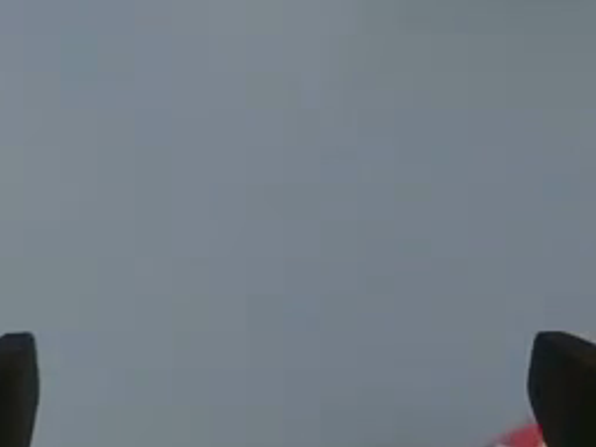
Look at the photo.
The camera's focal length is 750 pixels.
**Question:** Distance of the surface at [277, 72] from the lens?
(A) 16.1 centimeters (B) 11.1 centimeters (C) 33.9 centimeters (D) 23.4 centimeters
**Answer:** (C) 33.9 centimeters

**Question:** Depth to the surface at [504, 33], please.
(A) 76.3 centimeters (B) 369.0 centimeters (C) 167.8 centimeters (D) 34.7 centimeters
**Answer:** (D) 34.7 centimeters

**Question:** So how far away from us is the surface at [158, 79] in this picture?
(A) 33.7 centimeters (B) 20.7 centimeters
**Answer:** (A) 33.7 centimeters

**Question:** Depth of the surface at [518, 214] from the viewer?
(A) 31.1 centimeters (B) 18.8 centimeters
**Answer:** (A) 31.1 centimeters

